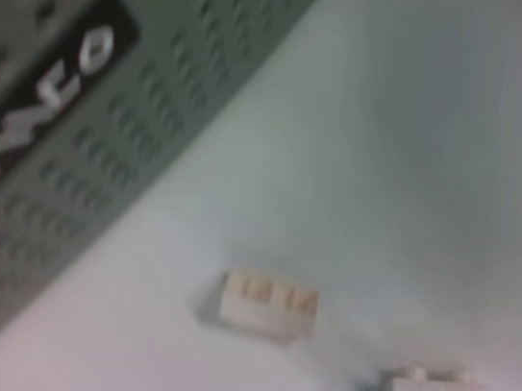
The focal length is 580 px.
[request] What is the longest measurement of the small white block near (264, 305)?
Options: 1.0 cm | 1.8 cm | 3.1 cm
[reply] 3.1 cm
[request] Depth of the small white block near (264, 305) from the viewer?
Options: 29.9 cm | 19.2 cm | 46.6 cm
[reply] 19.2 cm
